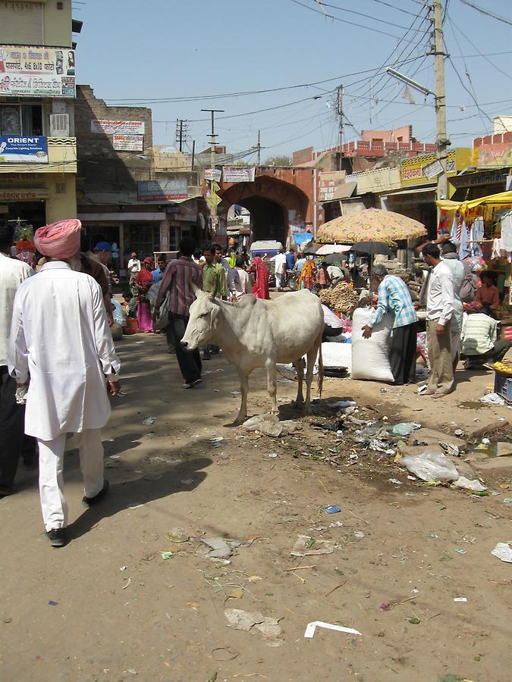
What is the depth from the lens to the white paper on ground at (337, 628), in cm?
327.9
